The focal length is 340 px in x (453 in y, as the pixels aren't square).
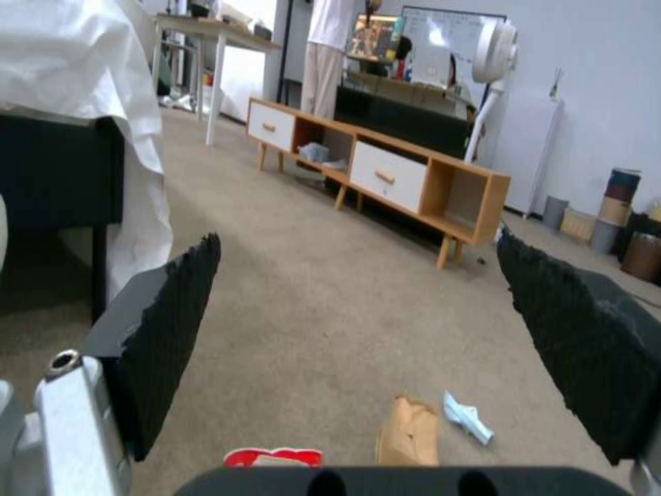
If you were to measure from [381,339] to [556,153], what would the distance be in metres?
3.958

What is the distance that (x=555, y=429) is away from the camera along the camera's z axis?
0.841m

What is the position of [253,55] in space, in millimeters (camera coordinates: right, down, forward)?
(-943, -1719, 3992)

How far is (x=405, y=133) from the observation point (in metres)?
2.082

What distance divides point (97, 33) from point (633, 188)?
4.015 meters

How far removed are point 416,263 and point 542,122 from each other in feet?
10.057

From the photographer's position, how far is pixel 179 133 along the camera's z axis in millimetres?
2985

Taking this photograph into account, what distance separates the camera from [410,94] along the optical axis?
306.4 centimetres

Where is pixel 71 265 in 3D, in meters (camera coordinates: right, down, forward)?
(-0.734, 0.039, 0.937)

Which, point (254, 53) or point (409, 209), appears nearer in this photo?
point (409, 209)

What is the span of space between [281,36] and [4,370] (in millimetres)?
4121

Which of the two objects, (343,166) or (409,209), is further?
(343,166)

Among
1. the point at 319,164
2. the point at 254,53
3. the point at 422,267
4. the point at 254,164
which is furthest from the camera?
the point at 254,53

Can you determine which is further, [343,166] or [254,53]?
[254,53]

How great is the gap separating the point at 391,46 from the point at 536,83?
2.009 m

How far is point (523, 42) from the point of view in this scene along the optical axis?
4.047 metres

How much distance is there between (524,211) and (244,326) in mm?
3913

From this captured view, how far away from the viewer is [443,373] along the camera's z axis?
0.922m

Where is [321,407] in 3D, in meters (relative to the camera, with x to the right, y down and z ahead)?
(-0.023, 0.256, 0.714)

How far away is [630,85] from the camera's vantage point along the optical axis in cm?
346.8

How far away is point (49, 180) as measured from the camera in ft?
1.947

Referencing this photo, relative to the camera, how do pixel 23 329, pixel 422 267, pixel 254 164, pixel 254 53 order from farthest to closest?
pixel 254 53, pixel 254 164, pixel 422 267, pixel 23 329

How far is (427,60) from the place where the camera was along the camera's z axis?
289.5 cm
